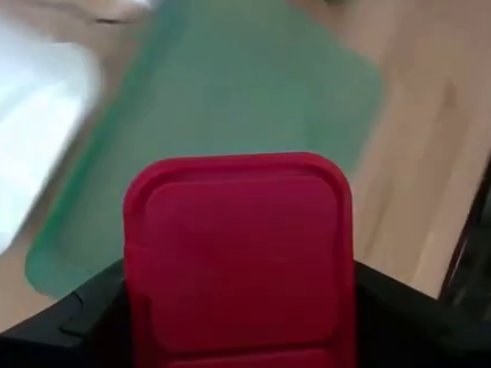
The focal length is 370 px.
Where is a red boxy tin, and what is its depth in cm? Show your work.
Location: (237, 269)
Opposite edges: (125, 284), (354, 278)
Apparent size = √((354 − 125)² + (284 − 278)²) = 229 px
Physical size ≈ 4.8 cm
Distance from the camera = focal length × physical size / apparent size = 370 × 4.8 / 229 = 7.8 cm
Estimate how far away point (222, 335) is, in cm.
7.4
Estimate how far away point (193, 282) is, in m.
0.073
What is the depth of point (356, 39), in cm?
37.0
